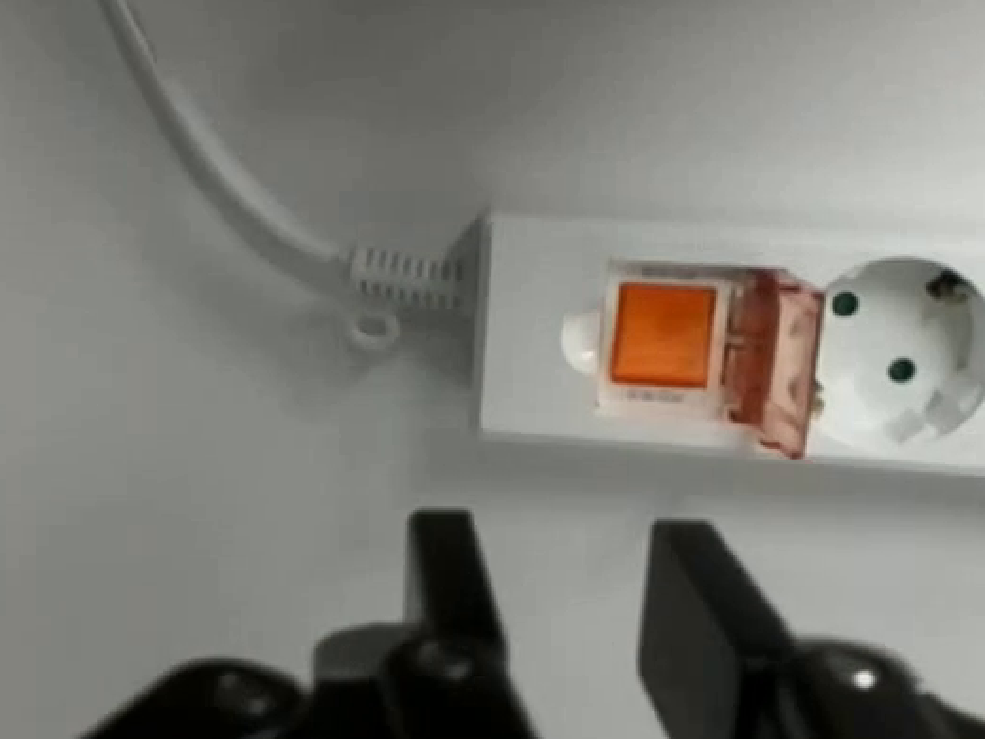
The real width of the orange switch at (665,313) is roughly 2 centimetres.
